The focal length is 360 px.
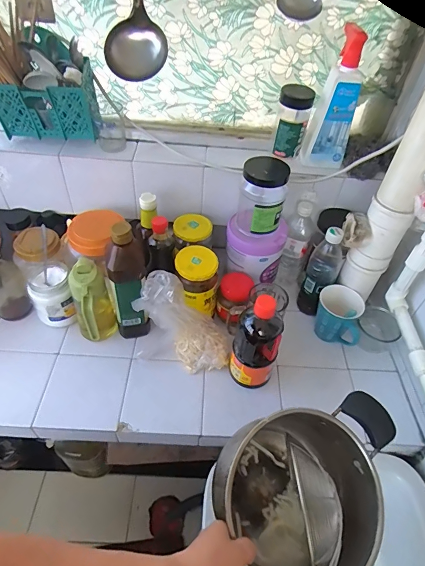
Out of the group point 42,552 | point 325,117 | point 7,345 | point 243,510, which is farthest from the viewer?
point 7,345

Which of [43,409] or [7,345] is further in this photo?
[7,345]

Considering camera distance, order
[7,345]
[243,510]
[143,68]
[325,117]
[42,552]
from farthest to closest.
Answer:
[7,345], [325,117], [143,68], [243,510], [42,552]

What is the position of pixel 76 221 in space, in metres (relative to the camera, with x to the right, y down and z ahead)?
(-0.273, -0.124, 0.730)

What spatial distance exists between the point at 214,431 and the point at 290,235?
1.458 ft

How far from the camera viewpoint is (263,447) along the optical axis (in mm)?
561

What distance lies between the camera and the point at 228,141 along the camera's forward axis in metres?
0.79

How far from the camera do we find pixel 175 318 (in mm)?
735

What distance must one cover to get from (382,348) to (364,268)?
0.598 ft

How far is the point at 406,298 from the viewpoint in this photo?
28.74 inches

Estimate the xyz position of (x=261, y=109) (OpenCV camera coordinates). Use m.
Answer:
(0.103, -0.366, 0.766)

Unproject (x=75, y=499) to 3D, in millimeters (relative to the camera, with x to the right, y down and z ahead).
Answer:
(-452, 714, 1202)

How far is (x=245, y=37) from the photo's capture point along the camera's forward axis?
0.67 metres

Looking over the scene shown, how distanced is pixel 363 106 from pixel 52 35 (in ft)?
2.02

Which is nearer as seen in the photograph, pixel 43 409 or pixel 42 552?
pixel 42 552

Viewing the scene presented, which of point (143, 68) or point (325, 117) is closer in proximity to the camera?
point (143, 68)

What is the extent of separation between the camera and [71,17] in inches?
25.57

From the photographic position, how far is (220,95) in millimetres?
748

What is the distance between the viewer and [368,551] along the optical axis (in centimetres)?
44.8

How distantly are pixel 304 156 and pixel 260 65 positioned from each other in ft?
0.63

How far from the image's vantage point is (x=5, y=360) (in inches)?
28.96

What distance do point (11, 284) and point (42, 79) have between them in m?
0.40

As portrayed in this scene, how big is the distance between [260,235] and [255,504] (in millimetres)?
472
